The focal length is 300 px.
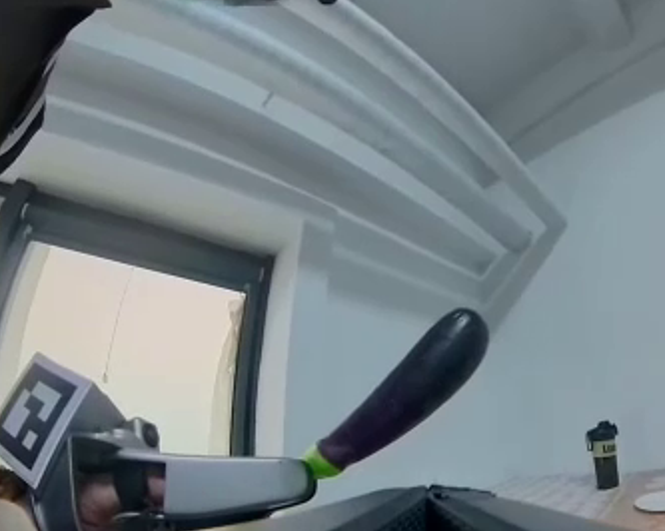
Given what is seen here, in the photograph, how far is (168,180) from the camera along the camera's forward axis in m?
0.920

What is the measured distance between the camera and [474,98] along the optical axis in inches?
81.46

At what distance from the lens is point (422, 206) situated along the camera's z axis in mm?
1274

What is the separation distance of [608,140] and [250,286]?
180.5 cm

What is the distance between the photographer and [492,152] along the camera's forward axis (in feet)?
3.217

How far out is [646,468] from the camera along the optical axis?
1.672 feet

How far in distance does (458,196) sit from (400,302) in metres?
0.497

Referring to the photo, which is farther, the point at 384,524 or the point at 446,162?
the point at 446,162

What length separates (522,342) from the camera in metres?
1.193

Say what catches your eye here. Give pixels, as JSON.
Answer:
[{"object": "eggplant", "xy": [410, 384]}]

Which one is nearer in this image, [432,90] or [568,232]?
[432,90]

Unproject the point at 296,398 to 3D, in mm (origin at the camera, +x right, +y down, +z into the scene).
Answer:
(-109, 345, 770)

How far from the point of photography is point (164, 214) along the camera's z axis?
1041mm

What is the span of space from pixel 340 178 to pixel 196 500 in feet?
3.801

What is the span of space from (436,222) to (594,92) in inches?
53.07

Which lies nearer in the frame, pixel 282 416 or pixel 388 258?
pixel 282 416

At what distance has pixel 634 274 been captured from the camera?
823 mm

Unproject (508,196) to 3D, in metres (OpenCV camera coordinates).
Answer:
(0.980, -0.446, 1.575)
